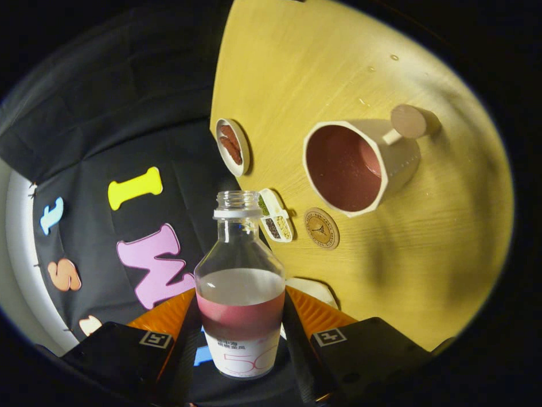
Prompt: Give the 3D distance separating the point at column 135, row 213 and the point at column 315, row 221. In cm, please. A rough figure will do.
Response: approx 73 cm

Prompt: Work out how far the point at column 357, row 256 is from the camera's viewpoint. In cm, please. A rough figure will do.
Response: 30 cm or so.

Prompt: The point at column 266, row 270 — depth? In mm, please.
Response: It's about 104 mm away.

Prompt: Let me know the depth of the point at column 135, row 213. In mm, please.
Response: Close to 658 mm.

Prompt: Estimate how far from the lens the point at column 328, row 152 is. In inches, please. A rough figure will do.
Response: It's about 7 in away.

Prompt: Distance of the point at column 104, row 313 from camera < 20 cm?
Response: nope

